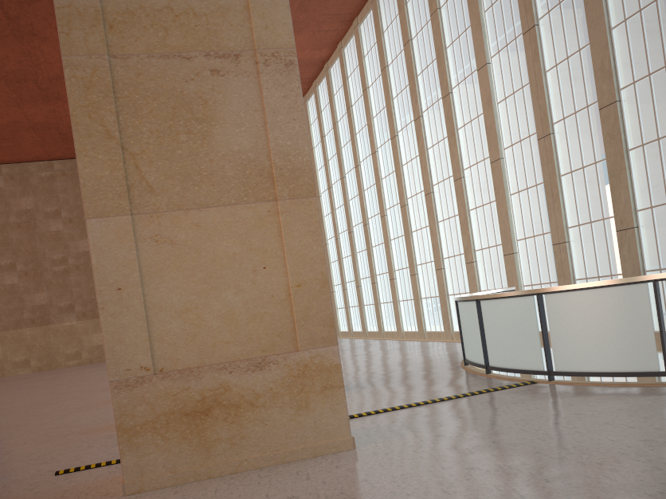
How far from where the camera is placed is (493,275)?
90.4 ft

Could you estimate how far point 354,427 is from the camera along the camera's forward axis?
11163mm

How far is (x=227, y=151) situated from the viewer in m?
9.61

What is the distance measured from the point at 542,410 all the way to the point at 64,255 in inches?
2202

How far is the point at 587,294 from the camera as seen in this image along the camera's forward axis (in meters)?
12.0

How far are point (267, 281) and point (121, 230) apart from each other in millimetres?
1972

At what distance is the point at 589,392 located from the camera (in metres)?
11.2

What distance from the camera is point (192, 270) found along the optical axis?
30.6ft

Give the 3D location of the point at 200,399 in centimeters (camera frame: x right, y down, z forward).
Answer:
(-173, 196, 912)

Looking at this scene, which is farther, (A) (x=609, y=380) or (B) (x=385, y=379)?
(A) (x=609, y=380)

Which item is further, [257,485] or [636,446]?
[257,485]

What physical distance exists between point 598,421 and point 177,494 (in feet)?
17.9

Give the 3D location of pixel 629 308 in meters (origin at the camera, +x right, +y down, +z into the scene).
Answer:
(4.86, 0.96, 11.36)

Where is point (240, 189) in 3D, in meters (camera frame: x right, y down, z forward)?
(-1.24, -0.79, 9.59)

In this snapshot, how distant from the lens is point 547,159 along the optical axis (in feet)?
75.3

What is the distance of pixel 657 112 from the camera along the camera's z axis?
59.8 ft

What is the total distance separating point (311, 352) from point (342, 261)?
3849 cm

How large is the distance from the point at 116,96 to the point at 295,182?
2535mm

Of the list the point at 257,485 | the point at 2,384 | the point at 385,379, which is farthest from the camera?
the point at 2,384

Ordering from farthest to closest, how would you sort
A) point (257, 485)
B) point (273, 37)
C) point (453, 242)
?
point (453, 242) → point (273, 37) → point (257, 485)

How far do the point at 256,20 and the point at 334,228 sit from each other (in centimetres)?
3890

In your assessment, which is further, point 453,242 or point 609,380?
point 453,242

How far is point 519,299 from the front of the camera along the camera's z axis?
13.6m
